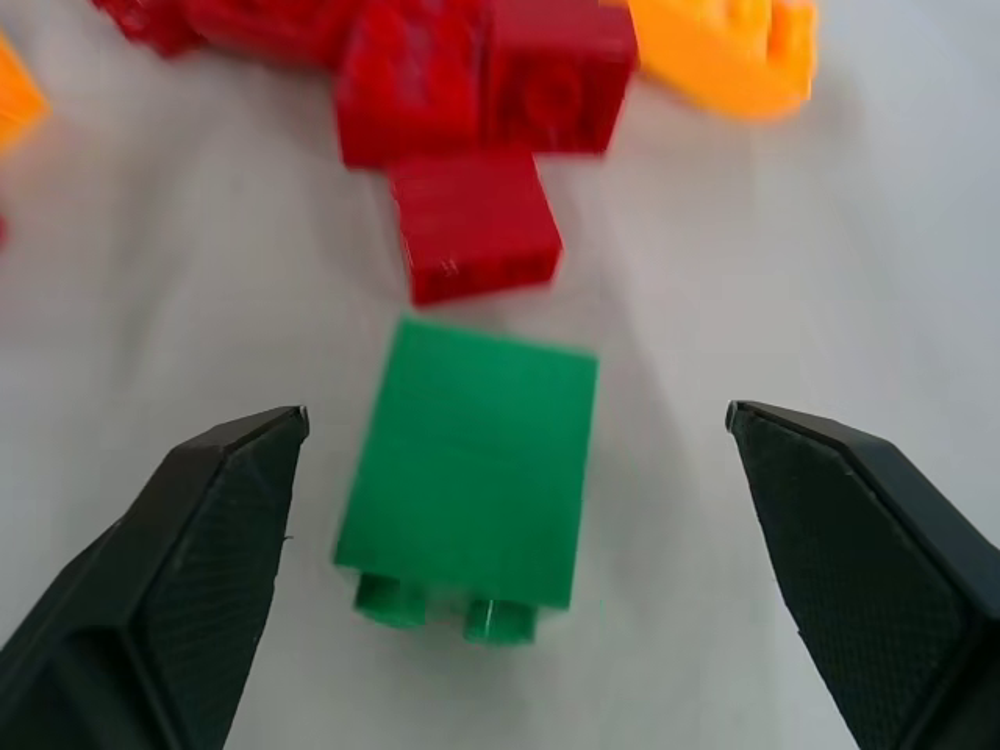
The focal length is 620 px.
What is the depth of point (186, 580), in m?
0.062
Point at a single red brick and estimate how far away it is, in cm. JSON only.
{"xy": [474, 225], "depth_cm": 13.9}
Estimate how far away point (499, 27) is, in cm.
14.3
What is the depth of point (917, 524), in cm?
6.3
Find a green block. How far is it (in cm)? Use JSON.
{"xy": [467, 471], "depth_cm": 10.1}
